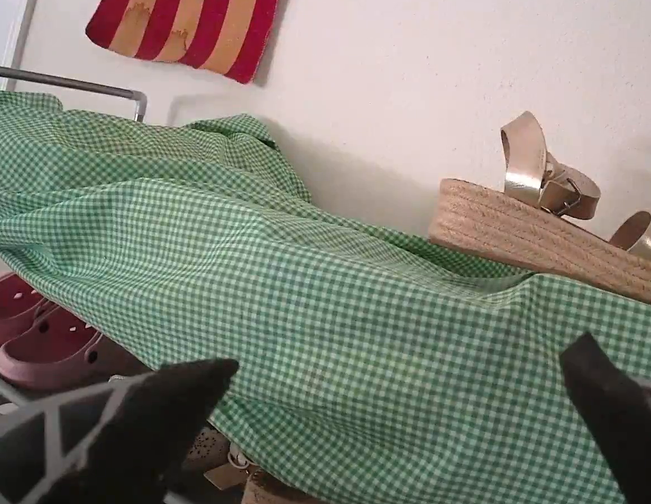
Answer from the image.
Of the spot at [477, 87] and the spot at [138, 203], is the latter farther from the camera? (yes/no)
no
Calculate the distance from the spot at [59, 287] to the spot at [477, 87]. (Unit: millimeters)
approx. 511 millimetres
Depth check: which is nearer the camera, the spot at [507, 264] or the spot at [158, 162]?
the spot at [507, 264]
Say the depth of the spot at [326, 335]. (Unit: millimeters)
approx. 357 millimetres
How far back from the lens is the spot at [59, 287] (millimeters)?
approx. 474 millimetres
